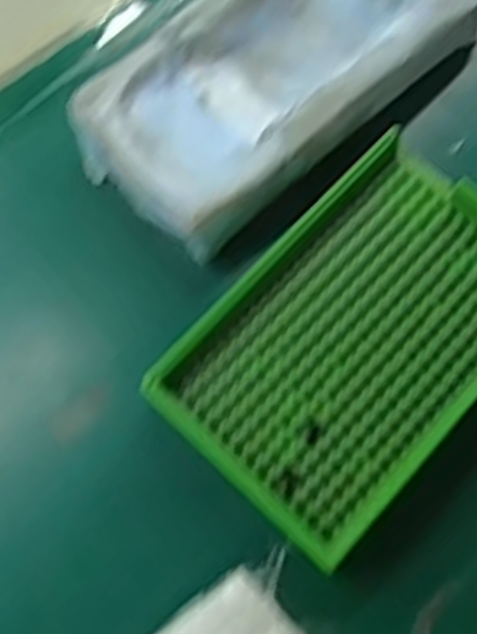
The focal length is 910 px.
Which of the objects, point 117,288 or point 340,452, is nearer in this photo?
point 340,452

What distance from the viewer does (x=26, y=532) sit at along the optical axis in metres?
0.346

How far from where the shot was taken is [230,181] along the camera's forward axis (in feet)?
1.129

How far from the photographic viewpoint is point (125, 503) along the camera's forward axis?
0.345m

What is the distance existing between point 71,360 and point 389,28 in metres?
0.184

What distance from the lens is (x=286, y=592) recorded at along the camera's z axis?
0.326 metres

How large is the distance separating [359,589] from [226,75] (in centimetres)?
20.2

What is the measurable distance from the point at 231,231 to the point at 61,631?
0.153 metres

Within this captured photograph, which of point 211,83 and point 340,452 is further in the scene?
point 211,83

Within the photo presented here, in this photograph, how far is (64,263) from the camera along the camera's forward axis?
14.52 inches

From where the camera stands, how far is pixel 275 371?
33.7 centimetres

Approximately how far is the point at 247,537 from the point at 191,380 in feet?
0.193

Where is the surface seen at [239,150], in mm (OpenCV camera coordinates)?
(0, -65, 352)

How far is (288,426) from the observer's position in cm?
33.1

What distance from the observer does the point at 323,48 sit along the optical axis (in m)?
0.371

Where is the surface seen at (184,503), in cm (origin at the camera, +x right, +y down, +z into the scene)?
(-1.9, 6.7, 34.3)

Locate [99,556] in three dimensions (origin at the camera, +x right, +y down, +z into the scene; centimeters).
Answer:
(-4.9, 8.4, 34.0)

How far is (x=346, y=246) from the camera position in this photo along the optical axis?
1.138 ft

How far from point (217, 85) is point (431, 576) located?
202 millimetres

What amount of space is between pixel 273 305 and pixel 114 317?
2.54 inches
